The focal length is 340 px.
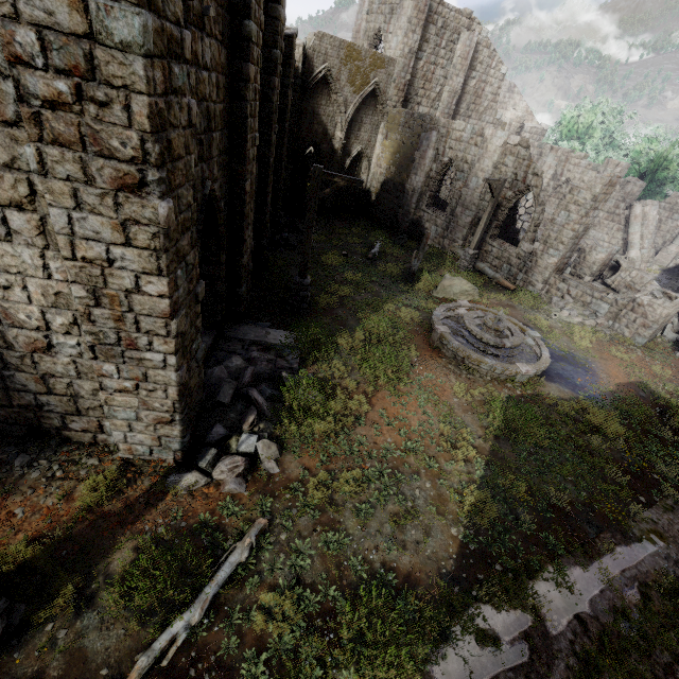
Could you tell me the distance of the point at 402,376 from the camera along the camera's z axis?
978cm

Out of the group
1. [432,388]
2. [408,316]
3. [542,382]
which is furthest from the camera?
[408,316]

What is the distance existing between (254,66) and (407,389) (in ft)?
28.3

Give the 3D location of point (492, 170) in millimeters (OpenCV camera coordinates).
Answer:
(8128, -8972, 18000)

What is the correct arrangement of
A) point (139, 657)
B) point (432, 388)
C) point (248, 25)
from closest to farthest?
point (139, 657) < point (248, 25) < point (432, 388)

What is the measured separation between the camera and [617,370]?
12250mm

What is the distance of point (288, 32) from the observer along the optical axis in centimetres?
1438

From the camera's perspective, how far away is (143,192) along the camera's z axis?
12.8 feet

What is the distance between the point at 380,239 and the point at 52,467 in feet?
58.6

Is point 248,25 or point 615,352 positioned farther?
point 615,352

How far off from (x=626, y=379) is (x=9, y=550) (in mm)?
16521

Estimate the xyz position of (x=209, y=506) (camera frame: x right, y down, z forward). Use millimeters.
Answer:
(-2345, 3015, 6125)

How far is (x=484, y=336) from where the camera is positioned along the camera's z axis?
36.7 ft

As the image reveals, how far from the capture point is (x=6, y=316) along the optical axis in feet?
16.8

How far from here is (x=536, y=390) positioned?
10.4 metres

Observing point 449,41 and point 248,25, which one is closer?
point 248,25

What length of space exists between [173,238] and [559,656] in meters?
8.28

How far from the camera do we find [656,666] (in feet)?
17.3

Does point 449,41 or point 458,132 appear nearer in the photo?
point 458,132

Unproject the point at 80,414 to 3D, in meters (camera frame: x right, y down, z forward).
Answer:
(-4.84, 1.40, 6.34)

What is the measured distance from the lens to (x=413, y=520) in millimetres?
6418

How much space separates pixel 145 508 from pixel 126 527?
1.20 feet

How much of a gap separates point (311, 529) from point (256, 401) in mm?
2877
